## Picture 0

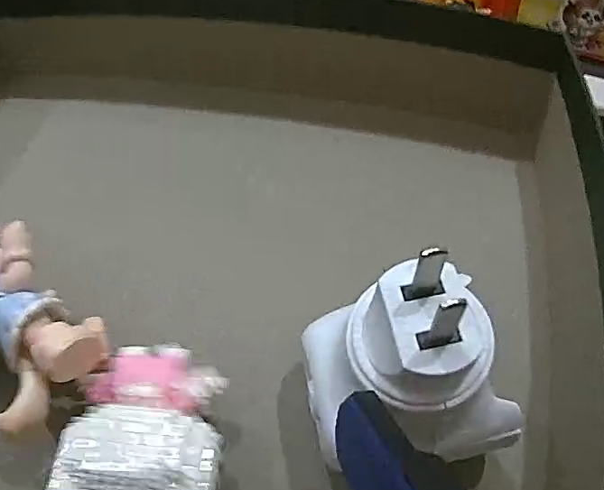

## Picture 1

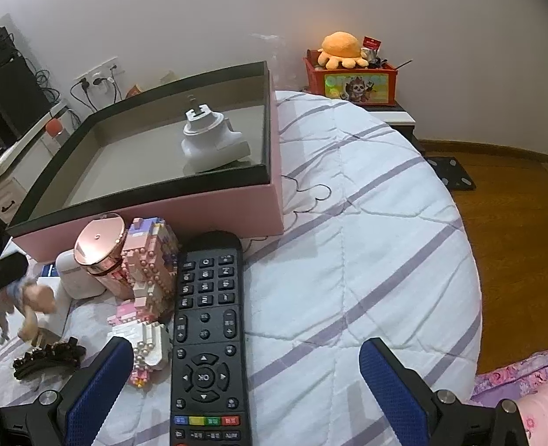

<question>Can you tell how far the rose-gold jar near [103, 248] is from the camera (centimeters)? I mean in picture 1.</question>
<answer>Roughly 14.9 cm</answer>
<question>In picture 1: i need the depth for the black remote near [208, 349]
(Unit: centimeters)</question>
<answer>Roughly 13.2 cm</answer>
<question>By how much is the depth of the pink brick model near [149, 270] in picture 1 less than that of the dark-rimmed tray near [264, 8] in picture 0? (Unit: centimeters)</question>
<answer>7.3 cm</answer>
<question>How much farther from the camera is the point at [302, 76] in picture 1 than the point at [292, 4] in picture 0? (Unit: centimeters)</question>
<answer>84.8 cm</answer>
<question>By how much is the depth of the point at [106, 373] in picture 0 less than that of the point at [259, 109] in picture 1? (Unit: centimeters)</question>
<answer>18.0 cm</answer>
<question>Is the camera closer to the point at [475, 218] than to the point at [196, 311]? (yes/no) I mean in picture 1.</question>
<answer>No</answer>
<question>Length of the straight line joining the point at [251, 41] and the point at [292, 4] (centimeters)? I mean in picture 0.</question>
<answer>Roughly 2.6 cm</answer>
